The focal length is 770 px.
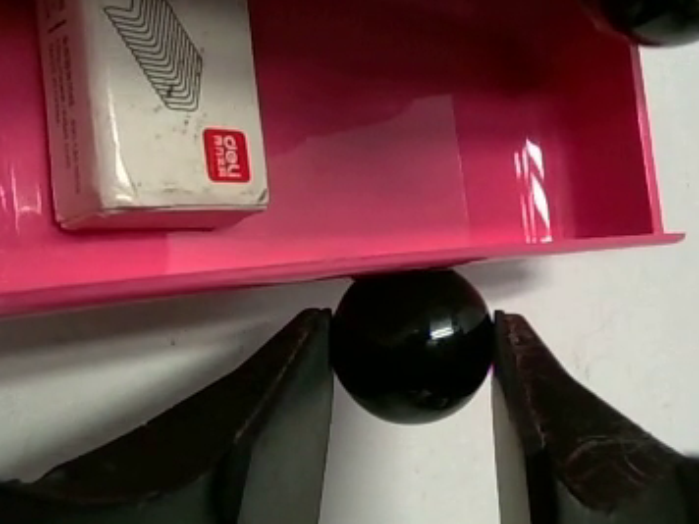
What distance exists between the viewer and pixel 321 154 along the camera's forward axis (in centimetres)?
16.7

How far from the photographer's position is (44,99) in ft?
0.42

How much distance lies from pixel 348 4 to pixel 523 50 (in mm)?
60

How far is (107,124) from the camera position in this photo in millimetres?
116

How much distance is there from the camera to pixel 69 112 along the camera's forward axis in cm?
12.0

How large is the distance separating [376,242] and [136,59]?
0.07m

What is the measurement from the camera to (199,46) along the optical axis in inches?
5.03

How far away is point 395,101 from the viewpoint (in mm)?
182

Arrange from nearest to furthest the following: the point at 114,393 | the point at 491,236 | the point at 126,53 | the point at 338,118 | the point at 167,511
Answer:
the point at 167,511
the point at 126,53
the point at 114,393
the point at 338,118
the point at 491,236

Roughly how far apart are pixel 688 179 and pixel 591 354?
113mm

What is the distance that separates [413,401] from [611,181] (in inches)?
3.77

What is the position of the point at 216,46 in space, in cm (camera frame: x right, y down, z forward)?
(-2.2, -3.6, 13.0)

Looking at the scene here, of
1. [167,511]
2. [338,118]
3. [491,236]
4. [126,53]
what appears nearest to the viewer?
[167,511]

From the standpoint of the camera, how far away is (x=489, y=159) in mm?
203

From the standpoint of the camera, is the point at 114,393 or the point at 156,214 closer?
the point at 156,214

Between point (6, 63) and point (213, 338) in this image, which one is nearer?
point (6, 63)

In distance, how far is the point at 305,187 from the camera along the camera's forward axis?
0.536 feet

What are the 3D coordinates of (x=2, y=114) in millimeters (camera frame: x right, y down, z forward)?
(-53, -23, 124)

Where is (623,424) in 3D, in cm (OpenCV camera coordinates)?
(3.2, 1.9, 8.8)

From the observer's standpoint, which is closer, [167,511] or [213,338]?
[167,511]

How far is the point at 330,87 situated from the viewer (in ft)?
0.56

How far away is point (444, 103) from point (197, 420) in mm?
123

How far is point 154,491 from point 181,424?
25 millimetres
